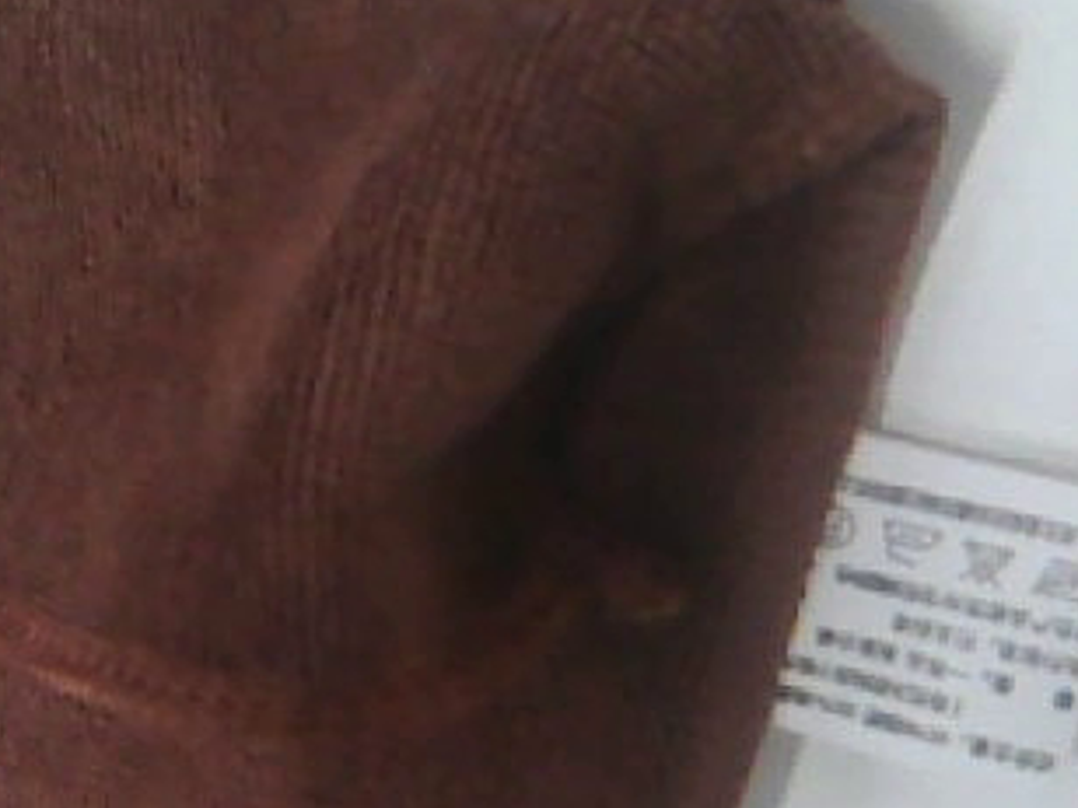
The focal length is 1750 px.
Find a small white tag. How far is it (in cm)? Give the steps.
Pixel: (981, 606)
Edges: (924, 759), (1000, 461)
Size in the image = √((1000 - 924)² + (759 - 461)²) = 308 px
Actual size ≈ 2.5 cm
Depth = focal length × actual size / size in the image = 1750 × 2.5 / 308 = 14.2 cm
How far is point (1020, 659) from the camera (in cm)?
14.1
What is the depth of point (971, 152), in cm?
13.4
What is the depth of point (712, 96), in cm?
12.8
